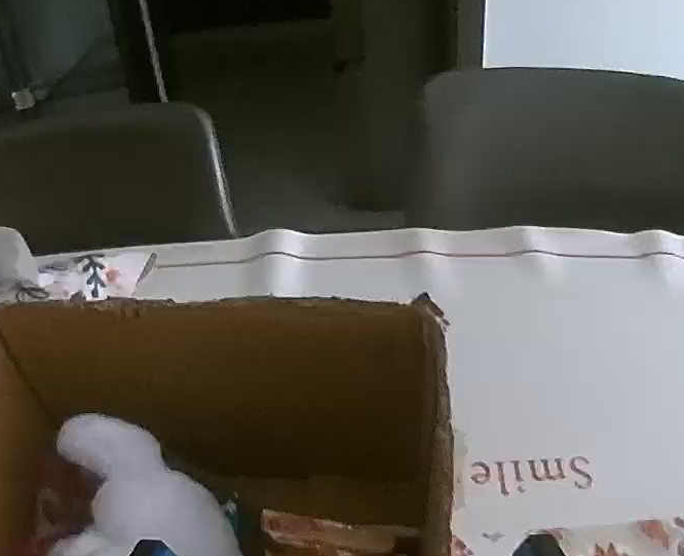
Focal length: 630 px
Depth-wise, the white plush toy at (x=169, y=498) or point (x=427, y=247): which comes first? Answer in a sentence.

Between the white plush toy at (x=169, y=498) and point (x=427, y=247), the one closer to the camera is the white plush toy at (x=169, y=498).

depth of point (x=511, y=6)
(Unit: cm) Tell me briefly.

The depth of point (x=511, y=6) is 120.5 cm.

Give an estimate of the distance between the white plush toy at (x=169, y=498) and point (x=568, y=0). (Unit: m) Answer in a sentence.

The estimated distance from point (x=568, y=0) to the white plush toy at (x=169, y=498) is 1.279 m.

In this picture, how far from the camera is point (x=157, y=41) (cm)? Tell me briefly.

From the lens, point (x=157, y=41) is about 139.0 cm away.

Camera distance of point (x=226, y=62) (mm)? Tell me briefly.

The distance between the lens and point (x=226, y=62) is 2814 mm.

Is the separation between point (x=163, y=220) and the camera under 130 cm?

Yep

